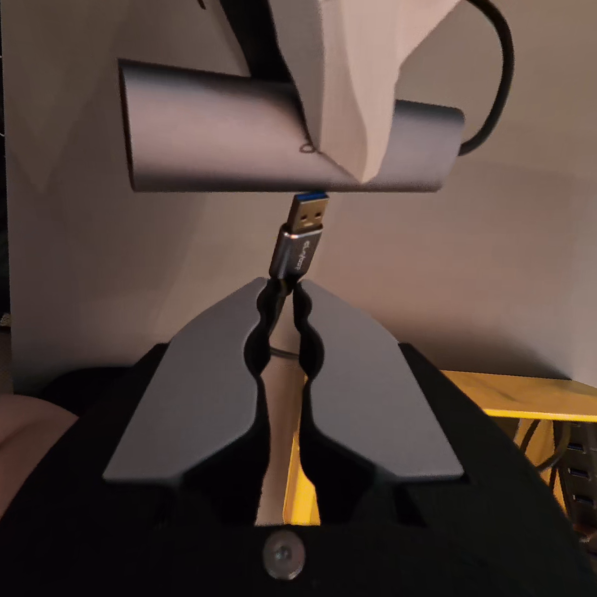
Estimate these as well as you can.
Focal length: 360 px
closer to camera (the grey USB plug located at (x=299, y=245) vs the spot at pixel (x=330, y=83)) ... the spot at pixel (x=330, y=83)
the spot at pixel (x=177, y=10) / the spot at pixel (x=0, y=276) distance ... 32 centimeters
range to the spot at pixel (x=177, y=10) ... 25 centimeters
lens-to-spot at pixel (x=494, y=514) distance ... 6 centimeters
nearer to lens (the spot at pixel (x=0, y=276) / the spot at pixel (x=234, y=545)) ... the spot at pixel (x=234, y=545)
